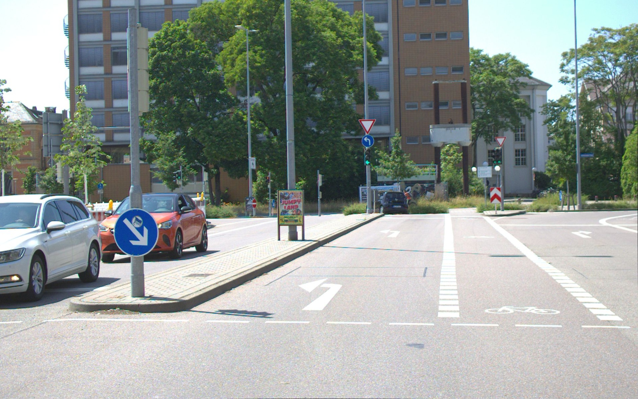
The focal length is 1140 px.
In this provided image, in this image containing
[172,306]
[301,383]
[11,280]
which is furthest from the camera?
[11,280]

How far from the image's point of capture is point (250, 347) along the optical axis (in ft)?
35.6

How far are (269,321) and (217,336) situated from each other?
1.39 m

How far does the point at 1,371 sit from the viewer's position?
9555 mm

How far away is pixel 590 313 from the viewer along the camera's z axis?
1372 centimetres

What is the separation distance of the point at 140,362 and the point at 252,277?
25.2ft

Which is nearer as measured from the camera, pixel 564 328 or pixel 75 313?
pixel 564 328

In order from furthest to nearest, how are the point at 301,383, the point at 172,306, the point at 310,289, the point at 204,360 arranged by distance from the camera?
the point at 310,289, the point at 172,306, the point at 204,360, the point at 301,383

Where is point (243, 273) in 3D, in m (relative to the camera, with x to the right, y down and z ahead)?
(-1.17, 1.23, 18.16)

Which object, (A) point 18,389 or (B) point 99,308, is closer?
(A) point 18,389

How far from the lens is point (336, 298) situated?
50.7ft

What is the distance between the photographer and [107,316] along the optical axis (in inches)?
531

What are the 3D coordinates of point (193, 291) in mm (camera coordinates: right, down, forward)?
(-1639, 1263, 15093)

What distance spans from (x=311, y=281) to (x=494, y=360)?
319 inches

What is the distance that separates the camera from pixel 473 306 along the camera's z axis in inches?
570

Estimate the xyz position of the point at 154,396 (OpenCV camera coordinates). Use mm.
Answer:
(-1201, 1476, 8439)

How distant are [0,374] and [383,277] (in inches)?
405

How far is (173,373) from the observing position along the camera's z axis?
949 centimetres

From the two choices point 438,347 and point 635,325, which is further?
point 635,325

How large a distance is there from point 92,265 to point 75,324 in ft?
16.9

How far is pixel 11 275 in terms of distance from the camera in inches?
599

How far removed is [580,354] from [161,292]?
620cm

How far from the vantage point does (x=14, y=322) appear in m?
13.1
